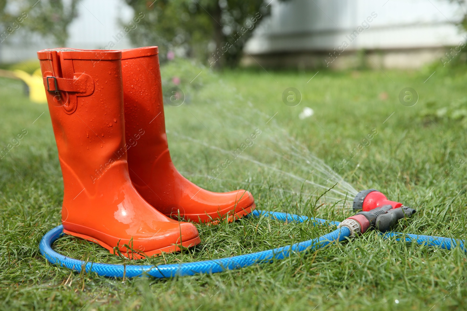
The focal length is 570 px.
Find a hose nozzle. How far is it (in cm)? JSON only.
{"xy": [375, 213], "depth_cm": 115.8}
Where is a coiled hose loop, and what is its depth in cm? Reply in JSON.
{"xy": [195, 266], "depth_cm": 101.3}
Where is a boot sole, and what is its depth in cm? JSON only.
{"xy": [136, 254], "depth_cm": 107.7}
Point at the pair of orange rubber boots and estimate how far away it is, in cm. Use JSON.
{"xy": [123, 154], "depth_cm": 113.8}
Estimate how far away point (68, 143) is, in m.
1.127
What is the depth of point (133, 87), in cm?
119.8
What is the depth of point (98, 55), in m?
1.068
